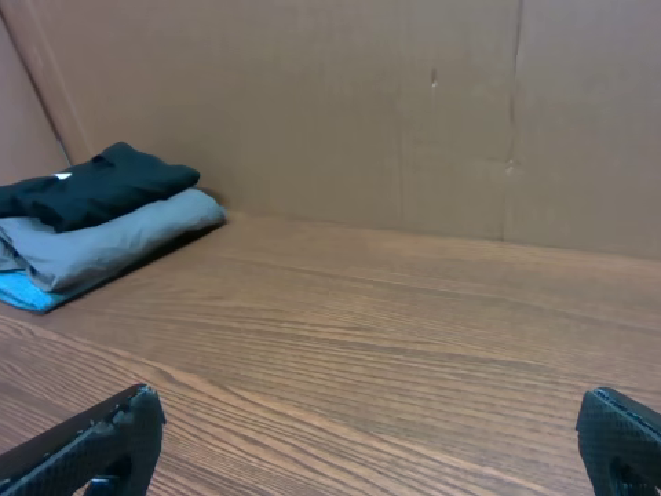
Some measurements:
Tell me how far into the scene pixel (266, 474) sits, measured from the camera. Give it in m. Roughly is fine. The camera is separated from pixel (266, 474) by 0.31 m.
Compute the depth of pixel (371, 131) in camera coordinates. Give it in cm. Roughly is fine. From the lens, pixel (371, 131) is about 63 cm away.
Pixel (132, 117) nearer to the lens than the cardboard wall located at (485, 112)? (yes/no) No
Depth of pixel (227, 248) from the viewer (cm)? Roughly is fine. The range from the camera to pixel (227, 248) is 68 cm.
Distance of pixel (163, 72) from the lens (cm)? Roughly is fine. Seen from the camera, pixel (163, 72) lies at a depth of 76 cm.
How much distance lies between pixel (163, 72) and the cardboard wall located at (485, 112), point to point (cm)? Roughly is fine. Taking depth into account, pixel (163, 72) and the cardboard wall located at (485, 112) are 53 cm apart.
